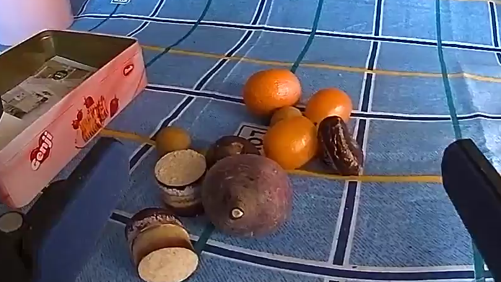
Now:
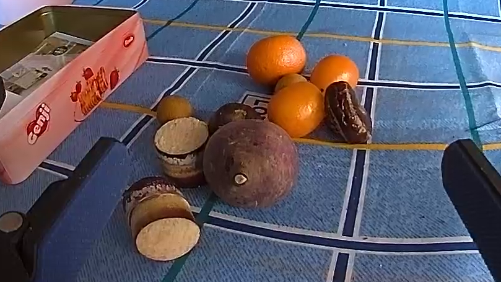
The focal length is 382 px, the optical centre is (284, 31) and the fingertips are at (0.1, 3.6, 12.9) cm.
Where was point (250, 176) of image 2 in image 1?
[246, 209]
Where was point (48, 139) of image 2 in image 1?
[50, 165]
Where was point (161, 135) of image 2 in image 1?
[161, 167]
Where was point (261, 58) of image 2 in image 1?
[257, 91]
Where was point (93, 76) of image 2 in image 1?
[93, 104]
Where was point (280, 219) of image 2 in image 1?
[274, 247]
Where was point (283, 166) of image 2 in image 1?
[278, 200]
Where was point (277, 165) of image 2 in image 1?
[271, 198]
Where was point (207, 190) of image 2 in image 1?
[205, 219]
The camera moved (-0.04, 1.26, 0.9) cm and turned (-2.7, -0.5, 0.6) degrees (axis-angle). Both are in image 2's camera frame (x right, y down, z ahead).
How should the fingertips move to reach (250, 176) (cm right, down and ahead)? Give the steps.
In image 1: (246, 209)
Lens distortion: too large to triangulate
Estimated depth ≈ 17.4 cm
Right of the camera ≈ -1.6 cm
Down from the camera ≈ 6.9 cm
From the fingertips = (right, down, depth) − fingertips = (-1.6, 6.9, 17.4) − (0.1, 3.6, 12.9) = (-1.7, 3.3, 4.5) cm
Between the fingers? no
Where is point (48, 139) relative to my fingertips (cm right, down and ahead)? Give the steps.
In image 1: (50, 165)
Lens distortion: too large to triangulate
Estimated depth ≈ 22.5 cm
Right of the camera ≈ -16.7 cm
Down from the camera ≈ 7.7 cm
From the fingertips = (right, down, depth) − fingertips = (-16.7, 7.7, 22.5) − (0.1, 3.6, 12.9) = (-16.8, 4.1, 9.6) cm
Between the fingers? no
